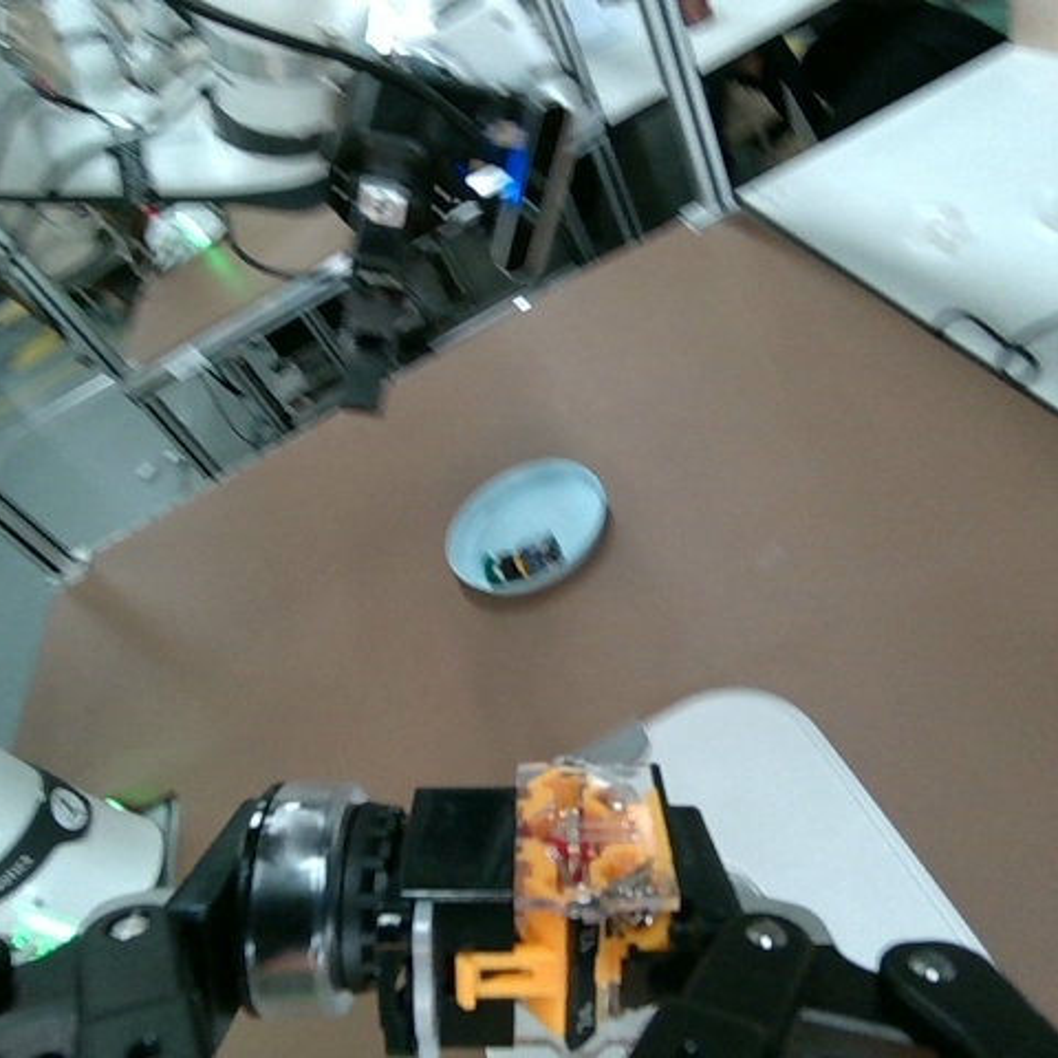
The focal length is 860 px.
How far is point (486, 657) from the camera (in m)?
0.84
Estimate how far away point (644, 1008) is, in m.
0.13
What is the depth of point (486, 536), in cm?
95.2
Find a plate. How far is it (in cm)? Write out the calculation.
Position in the image: (532, 523)
Edge pixels: (457, 576), (598, 481)
Size in the image = √((598 − 457)² + (576 − 481)²) = 170 px
Physical size ≈ 18.3 cm
Depth = focal length × physical size / size in the image = 860 × 18.3 / 170 = 92.6 cm
